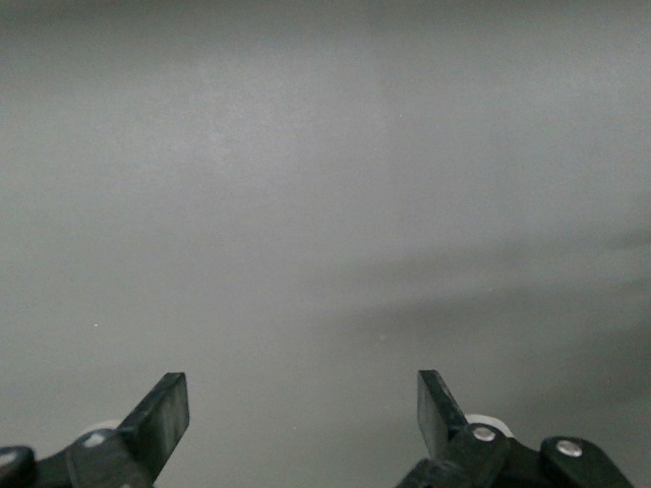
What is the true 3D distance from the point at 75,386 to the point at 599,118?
Roughly 31.1 in.

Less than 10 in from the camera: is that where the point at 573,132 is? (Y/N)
N.

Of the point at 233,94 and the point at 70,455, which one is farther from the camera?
The point at 233,94.

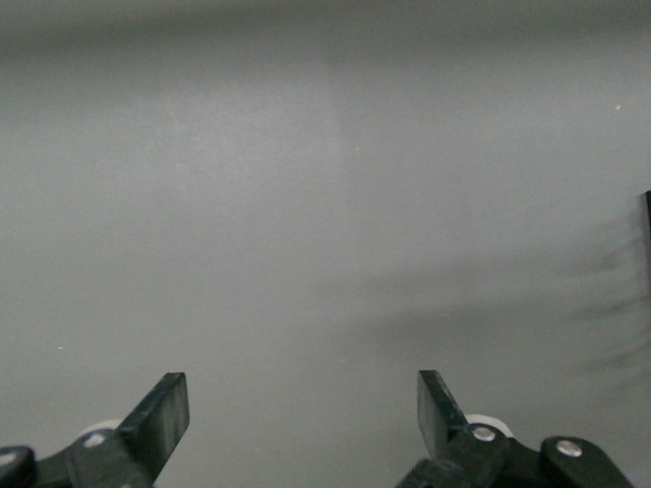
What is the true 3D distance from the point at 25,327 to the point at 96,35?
Roughly 15.9 in.

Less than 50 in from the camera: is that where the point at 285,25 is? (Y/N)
Y.

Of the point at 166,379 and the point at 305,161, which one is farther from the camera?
The point at 305,161.

